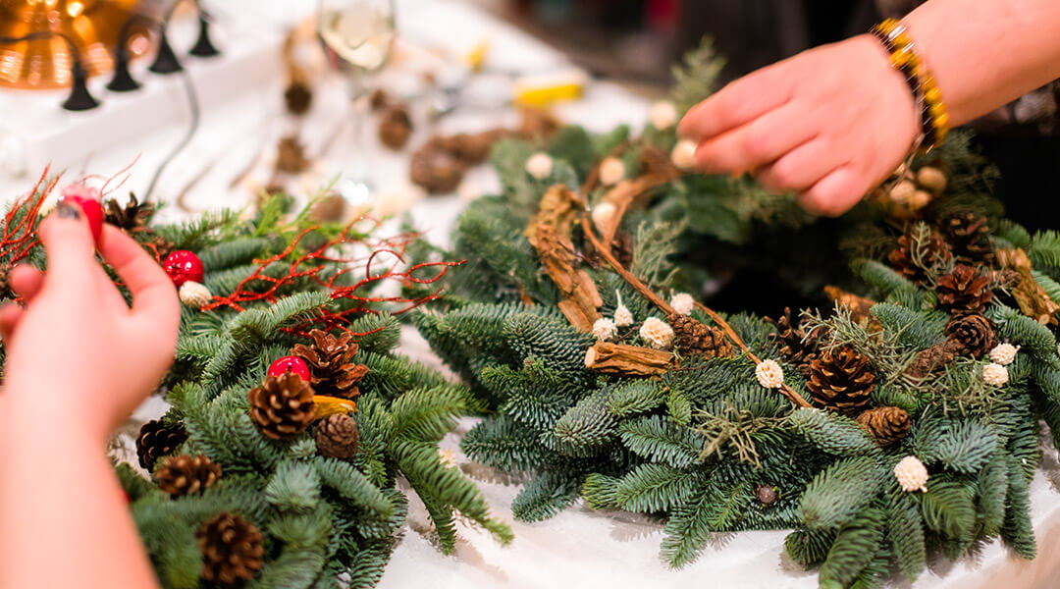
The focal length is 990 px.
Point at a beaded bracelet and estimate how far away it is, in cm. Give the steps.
Pixel: (916, 82)
Opposite edges: (888, 18), (940, 142)
Apparent span = sqrt((940 - 888)**2 + (142 - 18)**2) = 134 px
Real span ~ 6.4 cm
Depth = focal length * real span / apparent span = 990 * 6.4 / 134 = 47.3 cm
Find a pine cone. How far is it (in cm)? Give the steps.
Pixel: (332, 363)
Opposite edges: (309, 332), (357, 394)
Apparent span = sqrt((357 - 309)**2 + (394 - 332)**2) = 78 px
Real span ~ 3.6 cm
Depth = focal length * real span / apparent span = 990 * 3.6 / 78 = 45.7 cm
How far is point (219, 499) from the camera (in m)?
0.401
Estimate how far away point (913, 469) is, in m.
0.442
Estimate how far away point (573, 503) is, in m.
0.491
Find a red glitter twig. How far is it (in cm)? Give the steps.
Pixel: (336, 270)
Opposite edges: (202, 308), (461, 262)
Apparent span = sqrt((461 - 202)**2 + (308 - 262)**2) = 263 px
Real span ~ 13.9 cm
Depth = focal length * real span / apparent span = 990 * 13.9 / 263 = 52.3 cm
